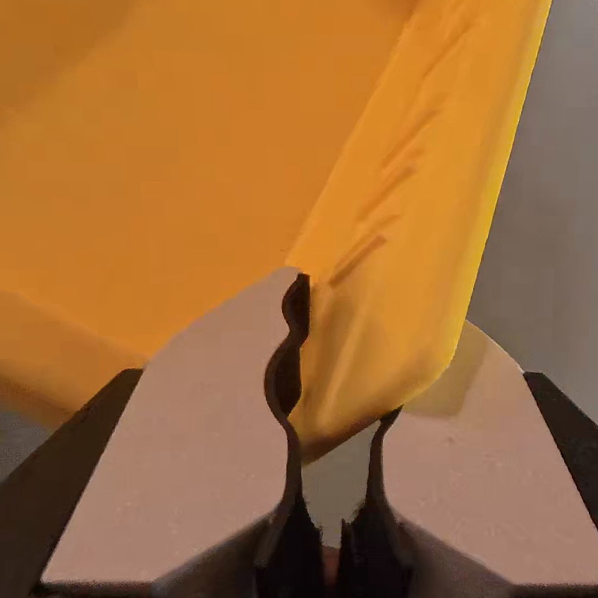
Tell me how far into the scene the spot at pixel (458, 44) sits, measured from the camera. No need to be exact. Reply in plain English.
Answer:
From the lens, the spot at pixel (458, 44) is about 18 centimeters away.
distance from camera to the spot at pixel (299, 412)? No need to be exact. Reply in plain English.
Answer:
The depth of the spot at pixel (299, 412) is 11 centimeters.
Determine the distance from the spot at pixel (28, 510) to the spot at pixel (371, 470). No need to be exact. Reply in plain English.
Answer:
Going straight from the spot at pixel (28, 510) to the spot at pixel (371, 470) covers 4 centimeters.
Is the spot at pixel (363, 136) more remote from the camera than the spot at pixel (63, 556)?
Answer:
yes
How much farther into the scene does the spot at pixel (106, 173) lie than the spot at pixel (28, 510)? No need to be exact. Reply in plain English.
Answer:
Relative to the spot at pixel (28, 510), the spot at pixel (106, 173) is further back by 12 centimeters.
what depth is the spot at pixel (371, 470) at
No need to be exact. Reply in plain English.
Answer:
The spot at pixel (371, 470) is at a depth of 8 centimeters.
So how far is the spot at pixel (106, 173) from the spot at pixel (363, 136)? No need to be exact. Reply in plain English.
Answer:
Between the spot at pixel (106, 173) and the spot at pixel (363, 136), the distance is 10 centimeters.
